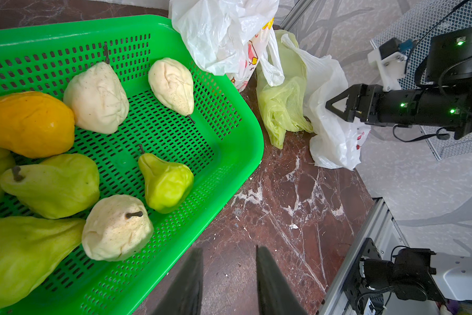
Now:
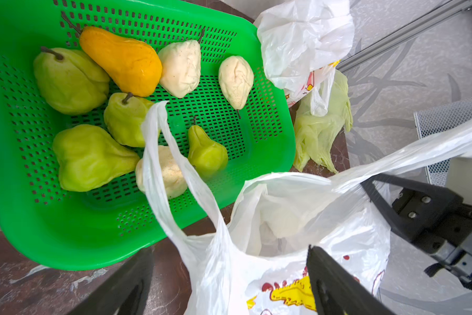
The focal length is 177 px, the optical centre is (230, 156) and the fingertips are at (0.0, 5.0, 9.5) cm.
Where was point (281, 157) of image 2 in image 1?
[251, 146]
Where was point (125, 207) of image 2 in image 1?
[89, 284]
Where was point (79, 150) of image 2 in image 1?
out of view
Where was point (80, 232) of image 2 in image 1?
out of view
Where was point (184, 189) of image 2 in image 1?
[148, 235]
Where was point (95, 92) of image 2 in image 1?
out of view
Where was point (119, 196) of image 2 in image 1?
[80, 274]
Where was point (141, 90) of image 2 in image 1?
[53, 147]
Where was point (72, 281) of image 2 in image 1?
out of view
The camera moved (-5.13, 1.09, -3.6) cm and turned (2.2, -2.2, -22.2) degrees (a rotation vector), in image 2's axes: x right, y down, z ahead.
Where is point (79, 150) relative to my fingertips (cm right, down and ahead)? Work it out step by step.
Match in image 1: out of view, so can't triangulate
Depth by eye ≈ 18.0 cm
Right of the camera = (x − centre x) × depth ÷ focal length = (79 − 230) × 18.0 ÷ 177 = -15.4 cm
Down from the camera = (y − centre y) × depth ÷ focal length = (150 − 156) × 18.0 ÷ 177 = -0.6 cm
Offset = (right, down, depth) − fingertips = (-15.4, -0.6, 18.0) − (0.0, 5.0, 9.5) = (-15.4, -5.6, 8.5) cm
Between the fingers? no
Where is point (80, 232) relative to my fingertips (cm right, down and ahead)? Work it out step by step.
Match in image 1: out of view, so can't triangulate
Depth by eye ≈ 17.5 cm
Right of the camera ≈ -14.8 cm
Down from the camera ≈ 7.0 cm
Offset = (right, down, depth) − fingertips = (-14.8, 7.0, 17.5) − (0.0, 5.0, 9.5) = (-14.8, 2.0, 8.0) cm
Between the fingers? no
